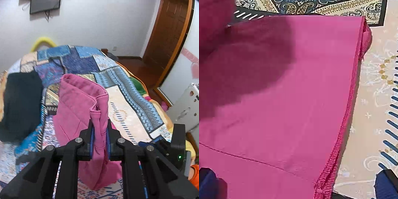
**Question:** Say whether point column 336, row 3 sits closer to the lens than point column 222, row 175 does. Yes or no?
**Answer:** no

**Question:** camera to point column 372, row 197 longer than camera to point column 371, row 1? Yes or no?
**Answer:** no

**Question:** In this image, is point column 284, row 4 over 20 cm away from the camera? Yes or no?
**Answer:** yes

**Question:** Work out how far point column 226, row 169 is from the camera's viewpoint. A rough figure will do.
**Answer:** around 12 cm

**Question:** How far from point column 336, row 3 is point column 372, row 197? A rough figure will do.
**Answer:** around 26 cm

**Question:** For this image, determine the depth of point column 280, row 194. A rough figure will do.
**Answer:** around 11 cm

